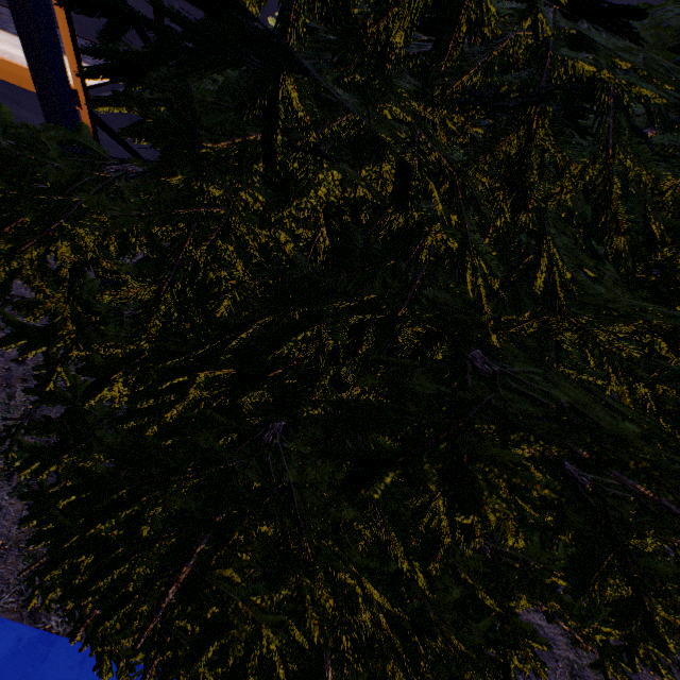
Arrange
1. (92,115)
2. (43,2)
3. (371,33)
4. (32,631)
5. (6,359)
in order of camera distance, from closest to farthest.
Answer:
(371,33), (43,2), (32,631), (6,359), (92,115)

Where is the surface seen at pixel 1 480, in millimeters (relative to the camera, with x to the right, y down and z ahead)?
(-3363, 1399, 3379)

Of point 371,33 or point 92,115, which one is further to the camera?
point 92,115

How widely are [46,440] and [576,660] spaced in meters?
6.30

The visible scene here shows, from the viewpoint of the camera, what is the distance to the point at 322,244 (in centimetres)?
137

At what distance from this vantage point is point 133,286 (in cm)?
98

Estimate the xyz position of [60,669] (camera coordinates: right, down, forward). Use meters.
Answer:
(-2.21, 2.61, 2.69)

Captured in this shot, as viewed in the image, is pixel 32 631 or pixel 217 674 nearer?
pixel 217 674

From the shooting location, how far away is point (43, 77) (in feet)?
8.57

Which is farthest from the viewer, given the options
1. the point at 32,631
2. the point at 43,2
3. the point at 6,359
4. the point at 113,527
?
the point at 6,359

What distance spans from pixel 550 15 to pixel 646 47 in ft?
3.94

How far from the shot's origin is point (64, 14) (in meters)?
3.78

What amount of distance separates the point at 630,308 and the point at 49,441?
504cm

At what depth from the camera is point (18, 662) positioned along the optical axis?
2.65m

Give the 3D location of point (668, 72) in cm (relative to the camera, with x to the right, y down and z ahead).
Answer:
(113, -92, 117)

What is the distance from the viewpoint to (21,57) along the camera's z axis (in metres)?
4.46

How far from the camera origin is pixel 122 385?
1.92 metres

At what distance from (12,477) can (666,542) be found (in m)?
5.05

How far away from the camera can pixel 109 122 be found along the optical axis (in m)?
6.48

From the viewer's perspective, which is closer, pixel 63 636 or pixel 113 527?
pixel 113 527

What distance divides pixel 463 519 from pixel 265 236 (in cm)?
143

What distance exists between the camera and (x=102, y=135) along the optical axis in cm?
669

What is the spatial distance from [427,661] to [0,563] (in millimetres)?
3797
